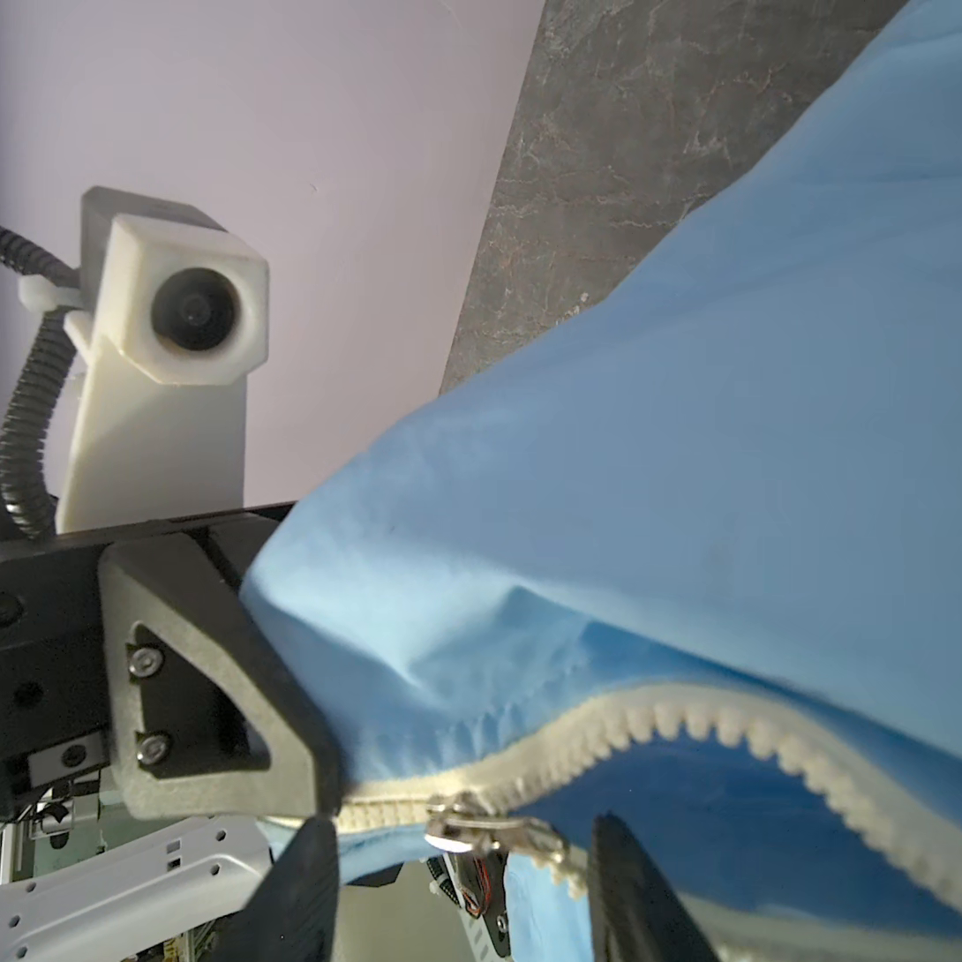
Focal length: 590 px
range to the zipper slider near (x=466, y=829) from gripper tips = 6 millimeters.
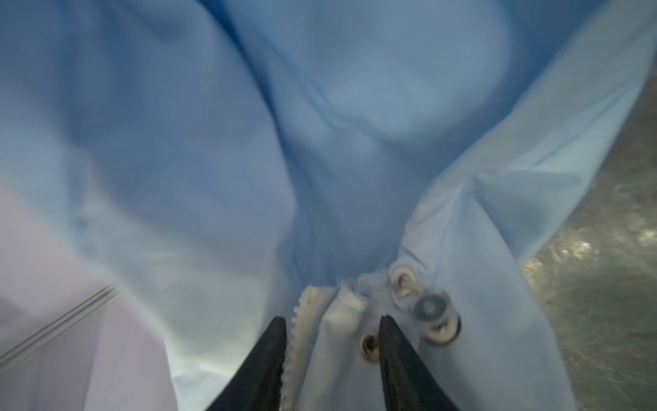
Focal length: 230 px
range to the cream-white toothed zipper near (x=306, y=327) from gripper tips = 14 millimeters.
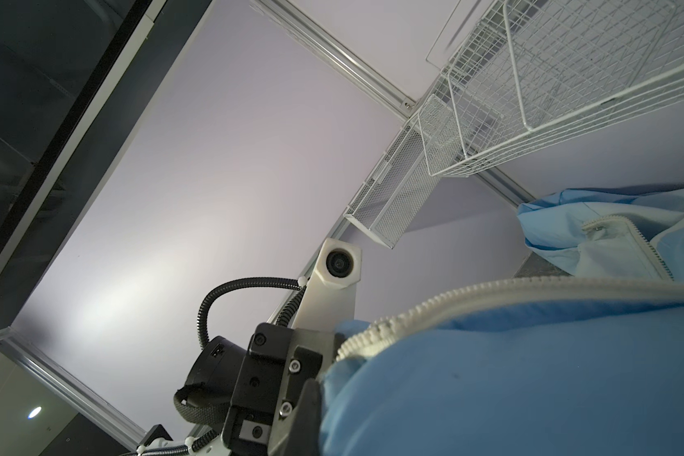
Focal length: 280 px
range to the cream zipper near (x=612, y=286) from gripper tips = 114 millimeters.
